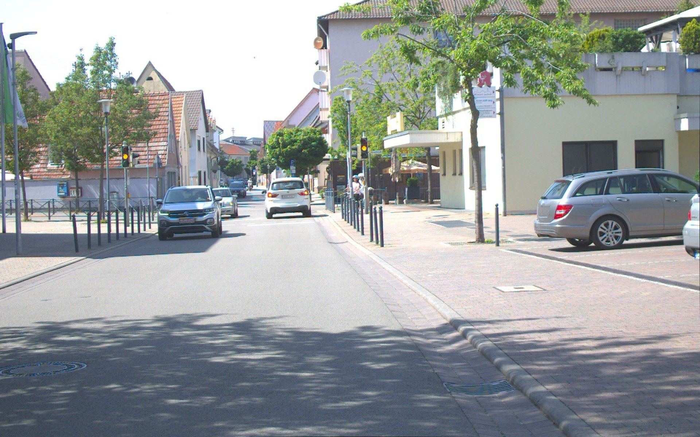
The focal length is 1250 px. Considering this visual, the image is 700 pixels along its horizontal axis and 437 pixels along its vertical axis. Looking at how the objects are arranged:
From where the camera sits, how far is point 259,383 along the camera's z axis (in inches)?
362

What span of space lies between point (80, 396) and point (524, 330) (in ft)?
15.3

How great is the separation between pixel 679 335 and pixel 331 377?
10.9ft

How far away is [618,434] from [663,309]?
6.06 meters

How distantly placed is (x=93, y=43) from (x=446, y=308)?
42187mm

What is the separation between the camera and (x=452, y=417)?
7945mm

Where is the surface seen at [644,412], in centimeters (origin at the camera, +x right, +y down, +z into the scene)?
(184, 122, 774)

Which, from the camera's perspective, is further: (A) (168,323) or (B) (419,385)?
(A) (168,323)

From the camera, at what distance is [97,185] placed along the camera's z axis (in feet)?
251

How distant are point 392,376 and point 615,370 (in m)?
1.68

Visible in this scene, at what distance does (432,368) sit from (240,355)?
167 centimetres

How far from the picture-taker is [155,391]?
8.74m

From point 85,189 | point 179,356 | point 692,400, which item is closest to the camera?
point 692,400

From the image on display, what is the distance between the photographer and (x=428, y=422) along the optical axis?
25.5 ft

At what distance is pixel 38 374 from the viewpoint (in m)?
9.65

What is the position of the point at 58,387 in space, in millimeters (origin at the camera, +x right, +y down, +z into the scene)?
(-2095, 1250, 9045)

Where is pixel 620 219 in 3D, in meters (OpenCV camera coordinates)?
(5.00, 0.10, 22.89)

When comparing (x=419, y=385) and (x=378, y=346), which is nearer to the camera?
(x=419, y=385)

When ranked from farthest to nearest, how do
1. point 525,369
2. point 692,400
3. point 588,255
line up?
1. point 588,255
2. point 525,369
3. point 692,400

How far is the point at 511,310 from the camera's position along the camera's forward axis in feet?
43.5

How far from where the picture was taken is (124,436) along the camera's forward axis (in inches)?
286

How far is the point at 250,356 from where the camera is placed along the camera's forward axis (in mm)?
10596

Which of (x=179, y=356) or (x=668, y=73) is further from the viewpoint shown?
(x=668, y=73)
